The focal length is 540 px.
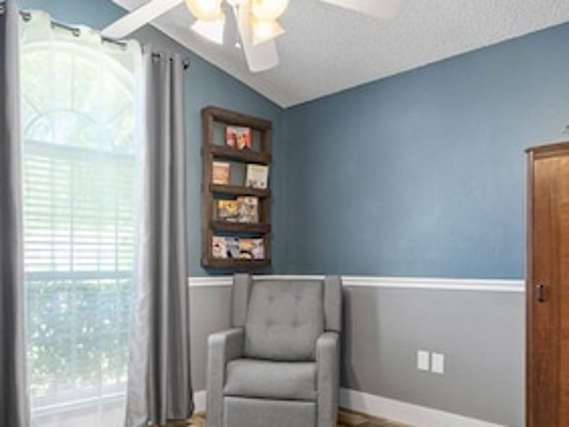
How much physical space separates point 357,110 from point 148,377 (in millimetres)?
2271

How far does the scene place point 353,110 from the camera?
3.90 meters

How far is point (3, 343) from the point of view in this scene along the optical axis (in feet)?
8.86

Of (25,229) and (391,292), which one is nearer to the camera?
(25,229)

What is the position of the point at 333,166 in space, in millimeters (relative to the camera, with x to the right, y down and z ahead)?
(343, -324, 4003)

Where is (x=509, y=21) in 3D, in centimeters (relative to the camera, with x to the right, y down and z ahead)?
(118, -100, 301)

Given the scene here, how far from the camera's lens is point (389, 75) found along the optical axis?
12.2 feet

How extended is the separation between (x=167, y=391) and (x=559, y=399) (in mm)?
2152

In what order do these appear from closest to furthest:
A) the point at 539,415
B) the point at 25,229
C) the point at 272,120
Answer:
the point at 539,415 → the point at 25,229 → the point at 272,120

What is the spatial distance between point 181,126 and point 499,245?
2046mm

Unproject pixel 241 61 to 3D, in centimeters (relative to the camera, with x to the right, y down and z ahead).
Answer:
(-31, -104, 386)

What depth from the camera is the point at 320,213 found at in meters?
4.06

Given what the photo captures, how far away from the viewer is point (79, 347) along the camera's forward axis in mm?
3063

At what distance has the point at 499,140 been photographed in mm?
3138

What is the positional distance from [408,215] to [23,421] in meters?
2.52

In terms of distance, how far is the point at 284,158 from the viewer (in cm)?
435

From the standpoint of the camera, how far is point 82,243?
3.12m

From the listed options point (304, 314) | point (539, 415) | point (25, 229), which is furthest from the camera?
point (304, 314)

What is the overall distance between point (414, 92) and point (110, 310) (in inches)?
92.2

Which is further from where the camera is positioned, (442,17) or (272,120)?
(272,120)

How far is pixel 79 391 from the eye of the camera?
9.92 ft

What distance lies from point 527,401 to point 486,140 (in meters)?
1.46

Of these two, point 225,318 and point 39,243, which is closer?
point 39,243
